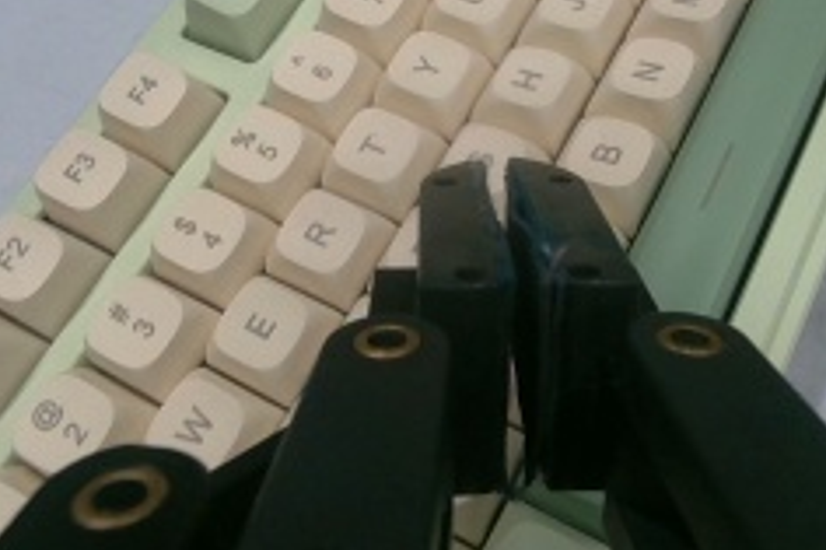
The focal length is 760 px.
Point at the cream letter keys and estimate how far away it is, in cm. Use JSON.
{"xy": [386, 152], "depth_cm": 13.5}
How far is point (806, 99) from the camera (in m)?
0.131
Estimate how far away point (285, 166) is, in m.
0.135
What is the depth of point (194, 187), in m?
0.133
